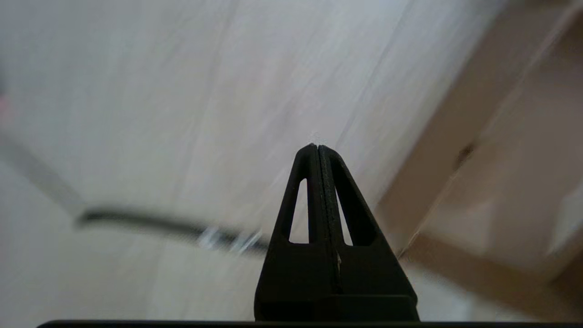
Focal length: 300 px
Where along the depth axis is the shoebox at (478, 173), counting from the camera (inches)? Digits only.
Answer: 16.3
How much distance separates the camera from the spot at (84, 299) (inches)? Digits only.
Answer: 23.4
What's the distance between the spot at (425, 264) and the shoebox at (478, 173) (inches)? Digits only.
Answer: 5.9
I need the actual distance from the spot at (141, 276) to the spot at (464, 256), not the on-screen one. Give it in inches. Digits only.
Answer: 22.0
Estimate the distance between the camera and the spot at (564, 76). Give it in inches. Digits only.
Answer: 14.3
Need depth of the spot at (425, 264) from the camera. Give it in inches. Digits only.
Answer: 16.0
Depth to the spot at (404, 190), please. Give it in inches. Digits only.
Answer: 15.3
